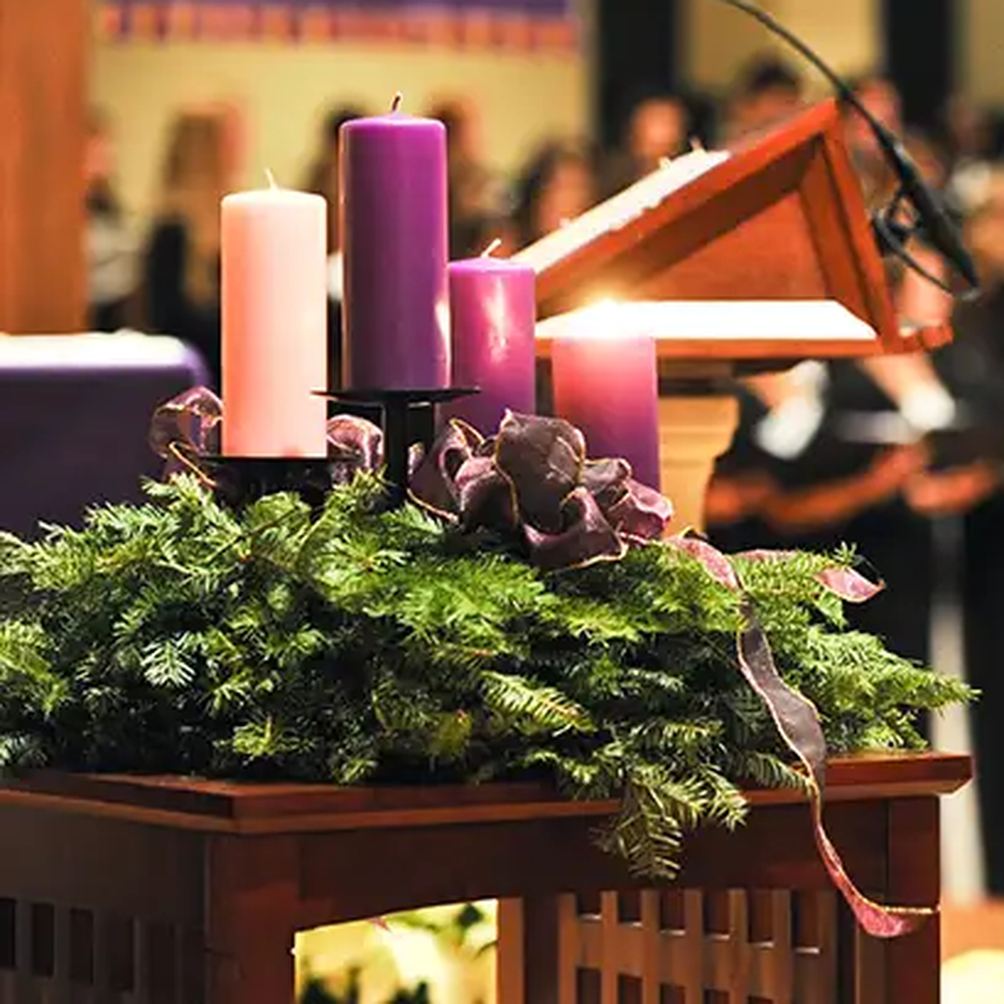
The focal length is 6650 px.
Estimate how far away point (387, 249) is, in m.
4.142
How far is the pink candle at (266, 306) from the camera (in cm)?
418.8
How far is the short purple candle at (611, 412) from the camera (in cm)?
451.8
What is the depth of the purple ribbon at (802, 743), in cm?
412.8
